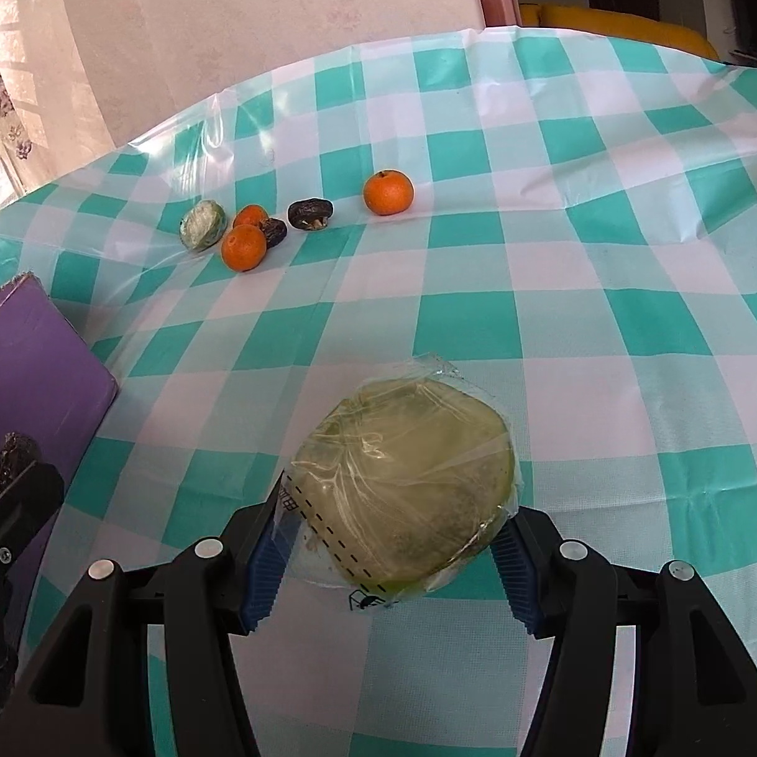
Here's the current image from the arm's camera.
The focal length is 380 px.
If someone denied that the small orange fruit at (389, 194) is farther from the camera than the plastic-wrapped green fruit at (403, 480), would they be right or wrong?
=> Wrong
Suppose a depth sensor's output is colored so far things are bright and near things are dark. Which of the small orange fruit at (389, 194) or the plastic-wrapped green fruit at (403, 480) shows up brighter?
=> The small orange fruit
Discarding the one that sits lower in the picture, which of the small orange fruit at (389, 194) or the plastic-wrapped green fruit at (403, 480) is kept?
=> The small orange fruit
